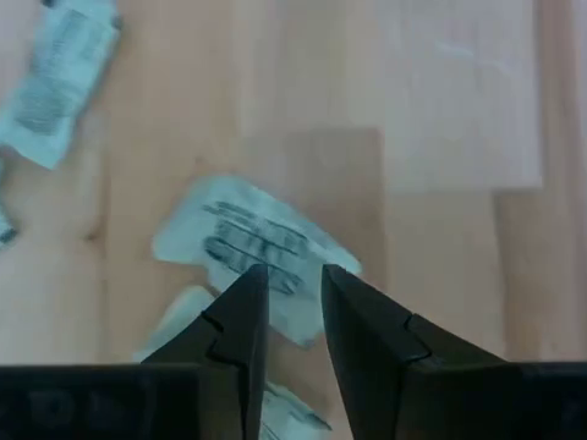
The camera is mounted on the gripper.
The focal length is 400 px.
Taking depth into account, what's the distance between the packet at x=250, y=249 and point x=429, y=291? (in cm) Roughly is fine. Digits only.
5
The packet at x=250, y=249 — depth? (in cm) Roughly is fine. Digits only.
12
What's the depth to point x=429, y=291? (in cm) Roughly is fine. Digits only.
12
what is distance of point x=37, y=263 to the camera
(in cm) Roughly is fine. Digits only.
13
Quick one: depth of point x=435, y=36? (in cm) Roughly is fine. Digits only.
12
